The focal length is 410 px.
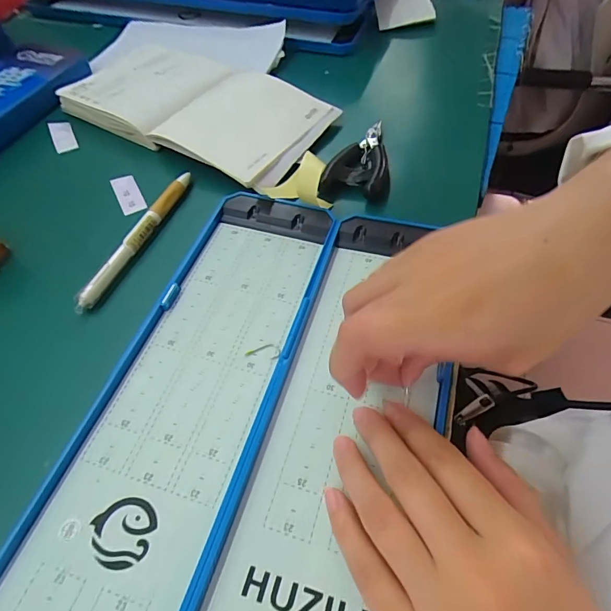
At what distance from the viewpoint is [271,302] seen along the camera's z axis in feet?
0.849

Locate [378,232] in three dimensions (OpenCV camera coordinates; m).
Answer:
(0.051, -0.051, 0.282)

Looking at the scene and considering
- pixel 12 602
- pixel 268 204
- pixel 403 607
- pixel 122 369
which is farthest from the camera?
pixel 268 204

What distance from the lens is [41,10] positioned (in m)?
0.553

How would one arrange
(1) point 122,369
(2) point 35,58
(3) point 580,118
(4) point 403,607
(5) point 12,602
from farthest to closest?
(3) point 580,118, (2) point 35,58, (1) point 122,369, (5) point 12,602, (4) point 403,607

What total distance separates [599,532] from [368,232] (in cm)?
21.2

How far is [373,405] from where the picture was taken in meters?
0.216

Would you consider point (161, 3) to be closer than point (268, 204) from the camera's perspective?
No

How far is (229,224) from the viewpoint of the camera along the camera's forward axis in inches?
11.78

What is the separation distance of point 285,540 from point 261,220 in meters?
0.204

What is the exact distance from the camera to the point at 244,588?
17.3 centimetres

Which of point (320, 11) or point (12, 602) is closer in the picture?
point (12, 602)

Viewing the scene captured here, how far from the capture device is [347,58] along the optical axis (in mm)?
458

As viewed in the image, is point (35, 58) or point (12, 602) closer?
point (12, 602)

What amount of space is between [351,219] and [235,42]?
0.352 metres

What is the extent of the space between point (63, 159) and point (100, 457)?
29.4 centimetres

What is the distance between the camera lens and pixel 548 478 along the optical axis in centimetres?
25.9

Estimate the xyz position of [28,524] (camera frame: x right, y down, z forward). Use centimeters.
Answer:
(-12.9, 10.2, 18.8)

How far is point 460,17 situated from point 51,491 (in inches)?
25.01

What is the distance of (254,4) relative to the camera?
48.5cm

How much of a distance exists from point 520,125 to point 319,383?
74.7cm

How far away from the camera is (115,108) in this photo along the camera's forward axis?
14.52 inches

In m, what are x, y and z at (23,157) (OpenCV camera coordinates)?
(-0.268, -0.140, 0.386)
